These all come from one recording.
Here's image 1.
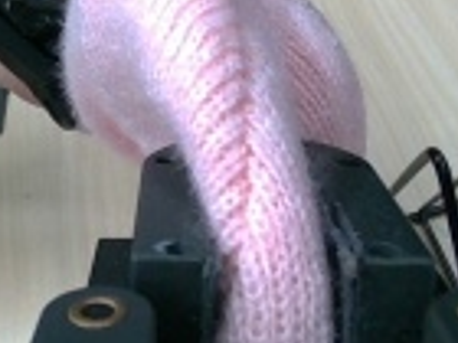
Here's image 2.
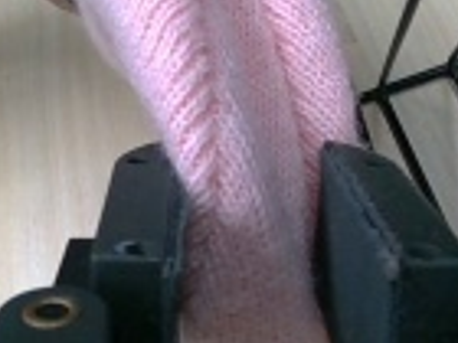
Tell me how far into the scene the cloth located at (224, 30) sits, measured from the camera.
roughly 12.1 cm

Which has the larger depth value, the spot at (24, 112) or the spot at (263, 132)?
the spot at (24, 112)

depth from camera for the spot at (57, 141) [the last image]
roughly 35.4 cm

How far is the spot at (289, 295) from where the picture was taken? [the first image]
roughly 8.2 cm

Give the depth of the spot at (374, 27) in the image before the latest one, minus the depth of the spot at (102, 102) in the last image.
10.1 cm

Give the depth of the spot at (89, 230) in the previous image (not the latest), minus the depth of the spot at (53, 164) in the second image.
6.2 cm

